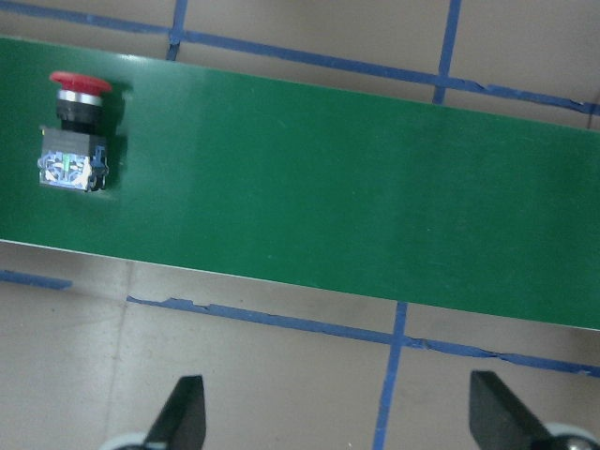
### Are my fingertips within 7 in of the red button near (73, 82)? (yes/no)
No.

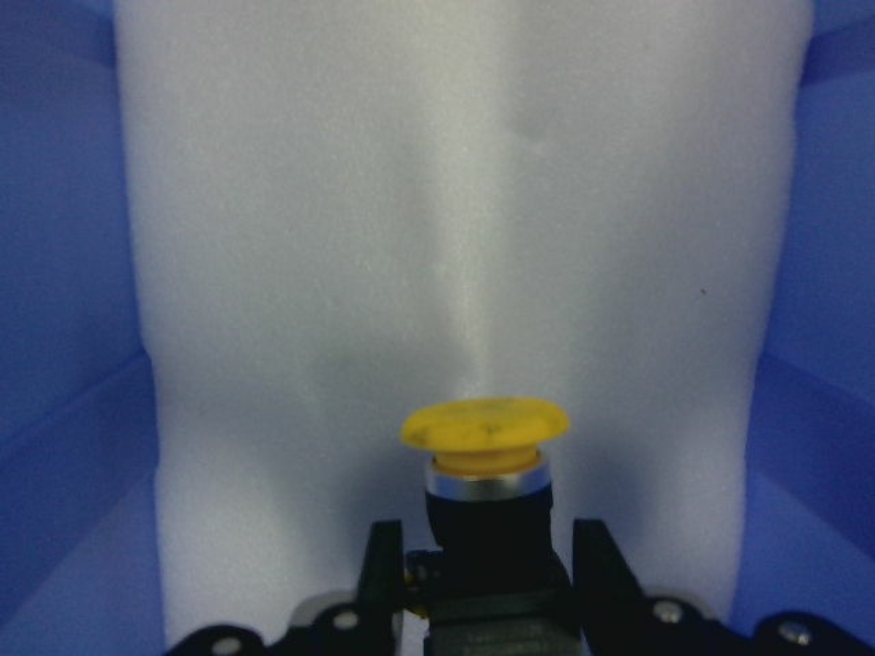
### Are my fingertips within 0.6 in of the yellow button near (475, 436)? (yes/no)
No.

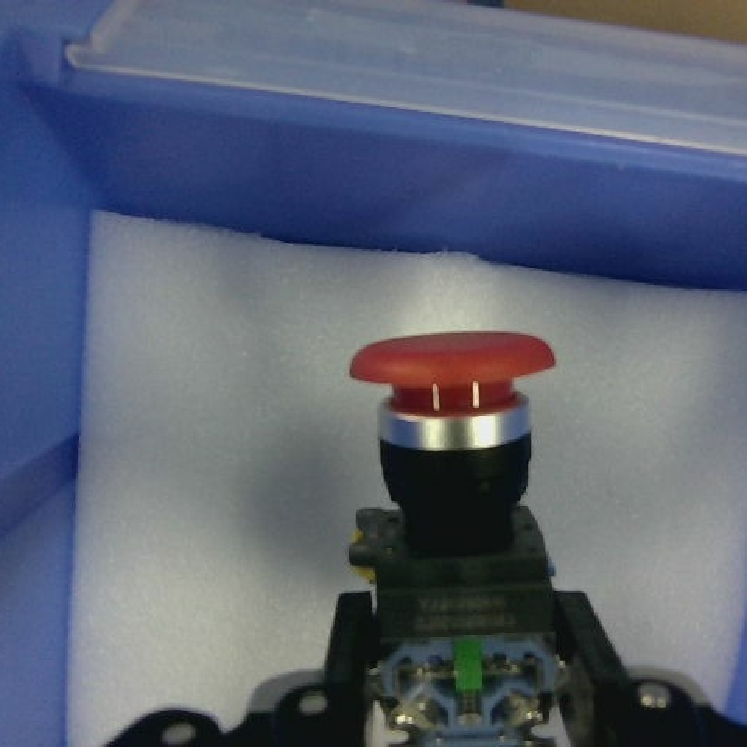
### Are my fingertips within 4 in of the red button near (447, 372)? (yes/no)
Yes.

